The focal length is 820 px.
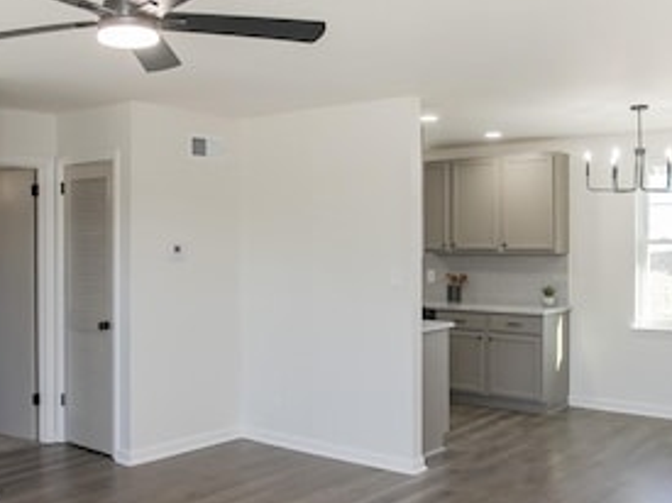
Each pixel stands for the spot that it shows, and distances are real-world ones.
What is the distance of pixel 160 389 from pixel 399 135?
241 centimetres

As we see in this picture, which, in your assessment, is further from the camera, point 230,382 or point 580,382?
point 580,382

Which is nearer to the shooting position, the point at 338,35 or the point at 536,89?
the point at 338,35

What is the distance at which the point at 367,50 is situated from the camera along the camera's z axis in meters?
4.13

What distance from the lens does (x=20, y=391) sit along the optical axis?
6272 millimetres

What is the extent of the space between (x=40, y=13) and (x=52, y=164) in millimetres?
2830

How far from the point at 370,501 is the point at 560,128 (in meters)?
3.63

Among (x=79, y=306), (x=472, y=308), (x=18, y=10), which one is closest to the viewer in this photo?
(x=18, y=10)

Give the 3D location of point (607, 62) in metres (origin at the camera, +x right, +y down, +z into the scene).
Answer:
(1.45, -1.02, 4.43)

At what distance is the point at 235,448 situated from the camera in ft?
19.6

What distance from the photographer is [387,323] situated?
556 centimetres

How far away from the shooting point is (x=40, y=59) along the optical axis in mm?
4241

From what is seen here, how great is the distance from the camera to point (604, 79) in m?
4.88

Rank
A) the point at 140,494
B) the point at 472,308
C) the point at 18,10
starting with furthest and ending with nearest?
the point at 472,308, the point at 140,494, the point at 18,10

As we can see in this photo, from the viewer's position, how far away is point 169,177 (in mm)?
5762

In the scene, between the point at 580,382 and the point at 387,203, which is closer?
the point at 387,203

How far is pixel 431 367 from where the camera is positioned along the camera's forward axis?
583 centimetres

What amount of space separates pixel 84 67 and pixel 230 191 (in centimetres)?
198

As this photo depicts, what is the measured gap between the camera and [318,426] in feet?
19.4

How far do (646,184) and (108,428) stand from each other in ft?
15.8

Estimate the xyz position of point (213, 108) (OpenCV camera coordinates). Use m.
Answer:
(-0.87, -1.01, 5.75)

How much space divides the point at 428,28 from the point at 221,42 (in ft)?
3.28

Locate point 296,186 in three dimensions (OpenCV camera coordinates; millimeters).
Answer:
(-294, -477, 6023)
